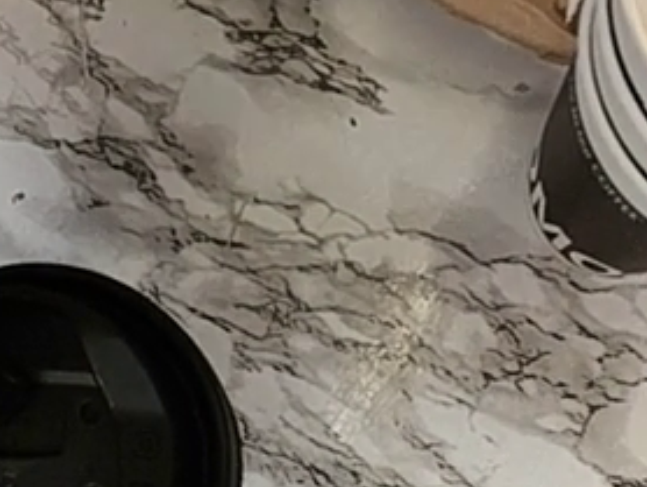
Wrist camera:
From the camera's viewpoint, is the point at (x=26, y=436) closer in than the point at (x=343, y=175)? Yes
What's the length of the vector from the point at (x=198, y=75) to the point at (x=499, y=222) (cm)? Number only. 12.7
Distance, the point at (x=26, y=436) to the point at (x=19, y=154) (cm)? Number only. 17.0
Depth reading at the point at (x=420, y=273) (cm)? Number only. 28.8
